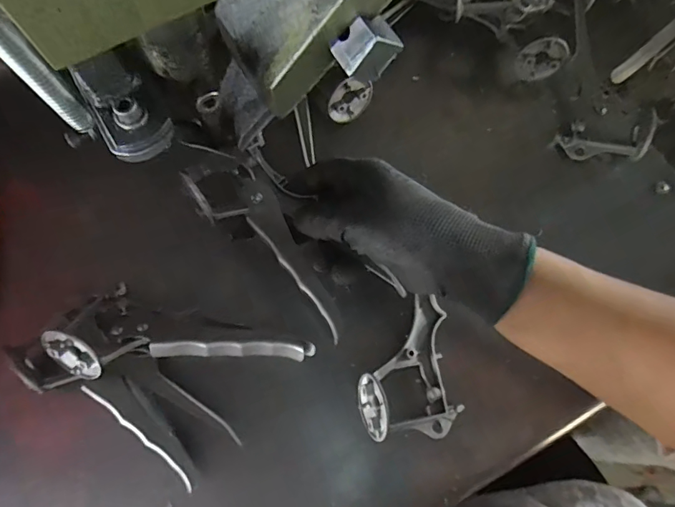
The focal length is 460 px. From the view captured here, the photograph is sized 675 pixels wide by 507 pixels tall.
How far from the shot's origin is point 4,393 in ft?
1.069

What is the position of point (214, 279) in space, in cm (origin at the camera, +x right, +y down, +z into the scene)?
(-9.7, 2.0, 36.1)

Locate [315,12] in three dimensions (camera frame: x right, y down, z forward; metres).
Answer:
(-0.009, -0.095, 0.180)

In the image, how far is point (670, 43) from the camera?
402 millimetres

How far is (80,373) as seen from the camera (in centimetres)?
31.1

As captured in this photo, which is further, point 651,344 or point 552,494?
point 552,494

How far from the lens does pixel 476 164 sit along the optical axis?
41.8 centimetres

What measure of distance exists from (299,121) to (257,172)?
0.076 m

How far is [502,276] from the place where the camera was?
0.251 metres

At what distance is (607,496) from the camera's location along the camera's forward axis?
350 millimetres

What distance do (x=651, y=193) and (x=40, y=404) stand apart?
0.514 meters

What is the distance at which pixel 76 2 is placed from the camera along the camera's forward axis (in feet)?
0.381

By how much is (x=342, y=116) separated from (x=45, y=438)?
335 millimetres

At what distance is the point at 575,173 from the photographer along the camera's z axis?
1.330ft

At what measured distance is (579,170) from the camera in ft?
1.329

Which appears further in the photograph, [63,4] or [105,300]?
[105,300]

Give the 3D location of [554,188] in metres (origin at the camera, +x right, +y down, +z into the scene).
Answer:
(0.194, -0.058, 0.407)

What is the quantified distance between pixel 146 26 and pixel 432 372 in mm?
283

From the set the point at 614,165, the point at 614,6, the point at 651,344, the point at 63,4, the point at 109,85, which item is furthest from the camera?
the point at 614,6

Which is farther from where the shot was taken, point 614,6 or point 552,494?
point 614,6

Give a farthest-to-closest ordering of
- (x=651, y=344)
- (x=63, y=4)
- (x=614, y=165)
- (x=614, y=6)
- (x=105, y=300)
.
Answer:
1. (x=614, y=6)
2. (x=614, y=165)
3. (x=105, y=300)
4. (x=651, y=344)
5. (x=63, y=4)

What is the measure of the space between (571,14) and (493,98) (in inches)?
3.74

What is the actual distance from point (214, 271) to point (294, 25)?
0.221 meters
